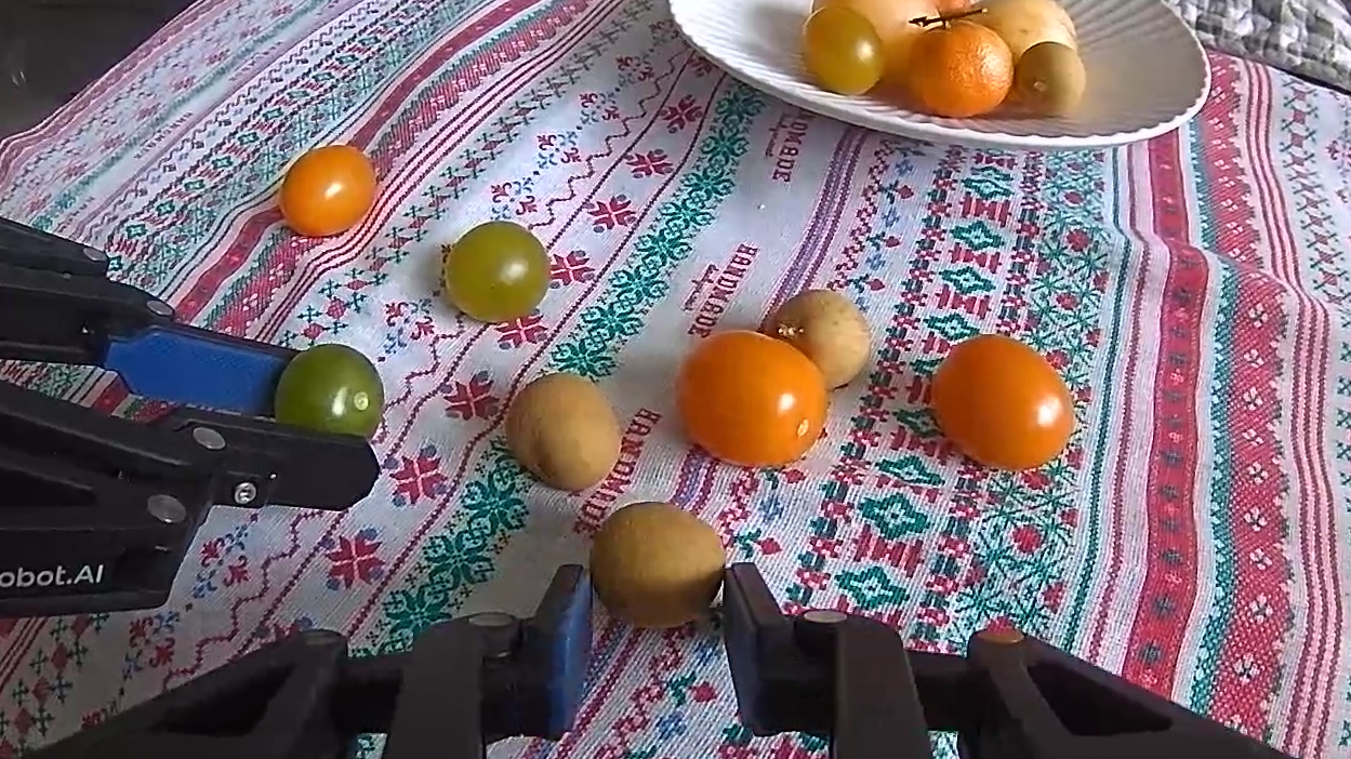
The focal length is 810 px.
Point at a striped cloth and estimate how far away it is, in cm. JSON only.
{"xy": [1277, 523], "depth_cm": 15.7}
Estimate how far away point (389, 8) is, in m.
0.39
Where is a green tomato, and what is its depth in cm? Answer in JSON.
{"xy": [328, 391], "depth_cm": 17.0}
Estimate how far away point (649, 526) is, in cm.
14.3
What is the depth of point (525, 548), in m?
0.18
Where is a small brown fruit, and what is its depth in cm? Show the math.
Location: (659, 562)
Edge pixels: (627, 622), (683, 510)
Size in the image = sqrt((683 - 627)^2 + (622 - 510)^2) = 125 px
Real size: about 2.3 cm
Depth = focal length * real size / size in the image = 810 * 2.3 / 125 = 14.9 cm
